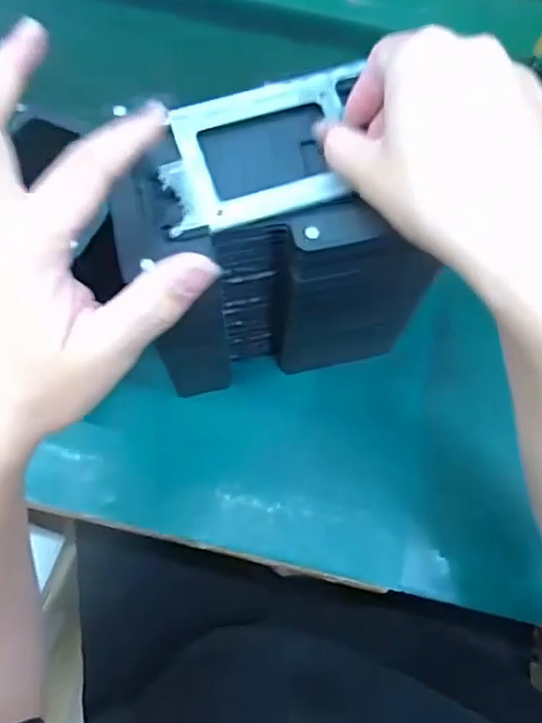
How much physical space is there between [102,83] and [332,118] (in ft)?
1.47

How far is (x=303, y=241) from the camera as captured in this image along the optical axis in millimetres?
291

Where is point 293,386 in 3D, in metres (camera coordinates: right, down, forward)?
(0.019, 0.019, 0.496)

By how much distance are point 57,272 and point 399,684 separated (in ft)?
0.99

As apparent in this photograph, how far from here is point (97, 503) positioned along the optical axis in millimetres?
465

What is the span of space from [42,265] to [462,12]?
0.59 m

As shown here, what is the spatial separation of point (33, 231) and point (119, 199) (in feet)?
0.21

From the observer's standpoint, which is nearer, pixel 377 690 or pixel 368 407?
pixel 377 690

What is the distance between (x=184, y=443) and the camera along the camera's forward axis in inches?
19.38

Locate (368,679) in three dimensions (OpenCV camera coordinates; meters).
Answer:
(0.058, 0.186, 0.366)

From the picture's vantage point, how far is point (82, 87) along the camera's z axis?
0.65 m

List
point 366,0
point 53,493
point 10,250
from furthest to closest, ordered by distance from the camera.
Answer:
1. point 366,0
2. point 53,493
3. point 10,250

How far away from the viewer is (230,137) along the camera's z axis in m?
0.31

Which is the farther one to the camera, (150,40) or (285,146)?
(150,40)

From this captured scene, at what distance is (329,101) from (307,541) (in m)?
0.31

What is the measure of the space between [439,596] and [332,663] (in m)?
0.10

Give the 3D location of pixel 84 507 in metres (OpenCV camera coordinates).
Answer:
(-0.139, 0.107, 0.460)

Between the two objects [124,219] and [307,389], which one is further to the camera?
[307,389]

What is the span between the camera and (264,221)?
297 millimetres

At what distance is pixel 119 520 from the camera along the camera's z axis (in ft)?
1.51

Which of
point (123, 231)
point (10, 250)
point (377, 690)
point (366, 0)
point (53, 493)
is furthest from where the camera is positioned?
point (366, 0)

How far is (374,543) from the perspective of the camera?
459mm

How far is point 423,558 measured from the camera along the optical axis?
45.6 centimetres
